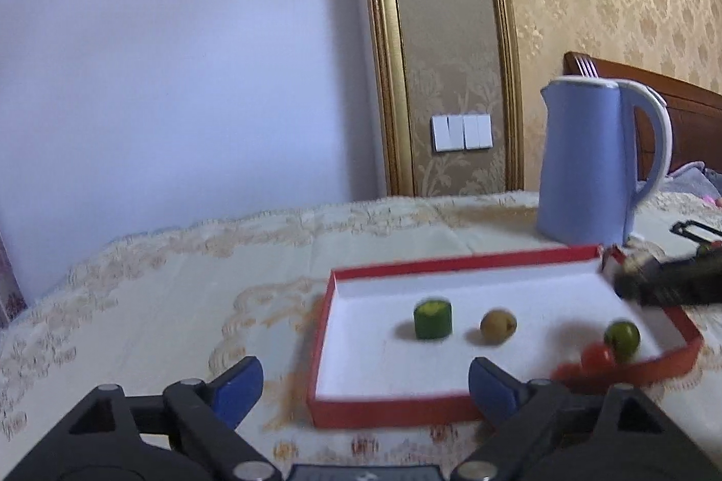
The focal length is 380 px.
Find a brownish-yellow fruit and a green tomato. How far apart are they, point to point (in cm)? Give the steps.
Brownish-yellow fruit: at (497, 325), depth ≈ 30.0 cm
Green tomato: at (622, 335), depth ≈ 24.9 cm
Difference in the image plane ≈ 9.4 cm
Depth difference = 30.0 - 24.9 = 5.1 cm
Straight-line distance = √(difference in the image plane² + depth difference²) = √(9.4² + 5.1²) = 10.7 cm
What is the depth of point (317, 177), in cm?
100.5
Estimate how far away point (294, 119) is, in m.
0.93
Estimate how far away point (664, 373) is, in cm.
22.3
